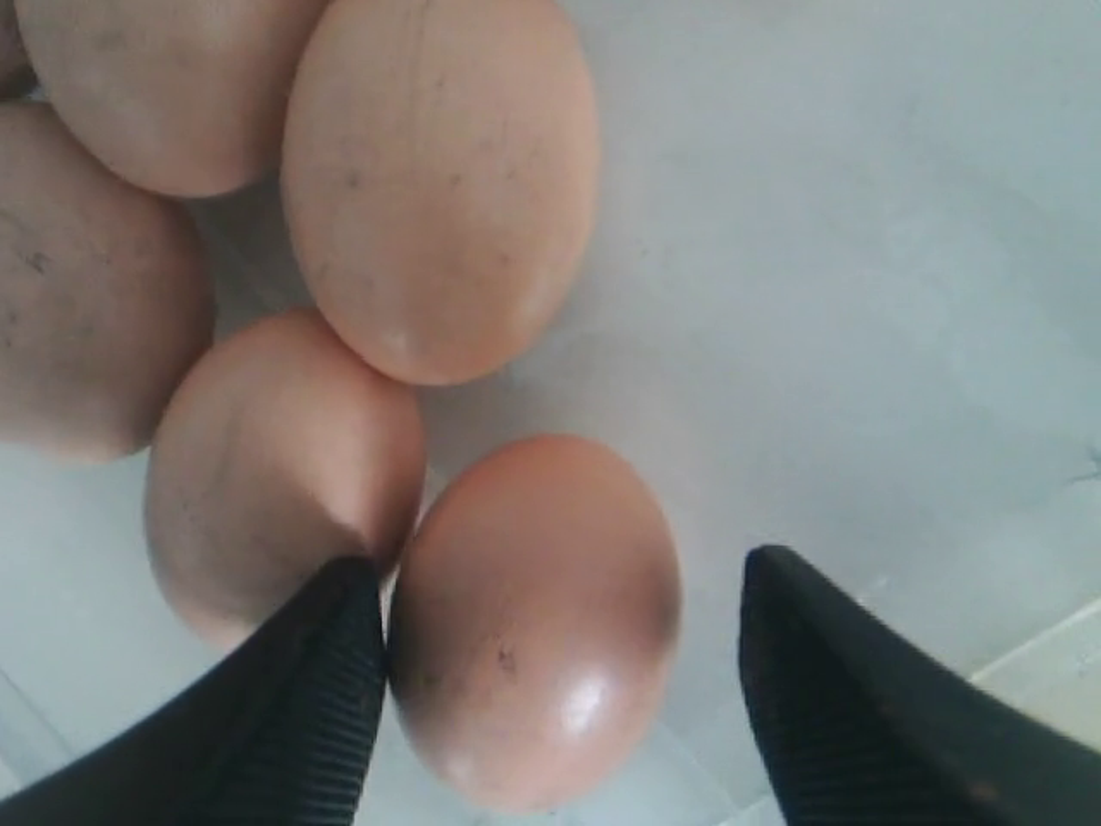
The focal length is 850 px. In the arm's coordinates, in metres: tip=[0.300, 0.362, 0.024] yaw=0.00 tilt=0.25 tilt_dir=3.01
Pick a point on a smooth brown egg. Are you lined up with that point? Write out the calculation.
Smooth brown egg: pixel (288, 460)
Where the gripper would land: (558, 617)
Gap right in the picture ≈ -0.036 m
Gap up in the picture ≈ 0.023 m
Picture right, in the arm's axes = (cos(yaw), sin(yaw)) = (cos(0.00), sin(0.00)) = (1.000, 0.000)
Picture up, in the arm's axes = (-sin(yaw), cos(yaw)) = (0.000, 1.000)
Move = gap right × picture right + gap up × picture up = -0.036 × (1.000, 0.000) + 0.023 × (0.000, 1.000) = (-0.036, 0.023) m
Target = tip + move = (0.300, 0.362) + (-0.036, 0.023) = (0.264, 0.385) m
Length of the move = √((-0.036)² + 0.023²) = 0.043 m
Lined up (within 0.02 m)? 0.043 ≥ 0.02, so no
